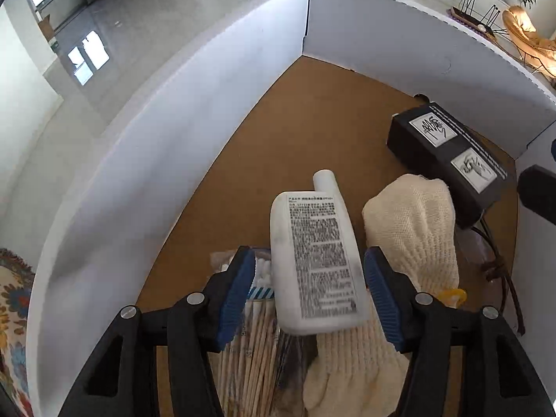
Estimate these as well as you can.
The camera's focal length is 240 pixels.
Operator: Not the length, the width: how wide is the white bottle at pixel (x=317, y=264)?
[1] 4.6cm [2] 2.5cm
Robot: [1]
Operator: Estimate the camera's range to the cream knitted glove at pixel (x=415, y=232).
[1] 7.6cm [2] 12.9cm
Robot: [2]
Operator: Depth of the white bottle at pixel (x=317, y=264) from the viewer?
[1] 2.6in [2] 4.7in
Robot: [2]
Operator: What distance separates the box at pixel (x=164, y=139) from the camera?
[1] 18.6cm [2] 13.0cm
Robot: [2]
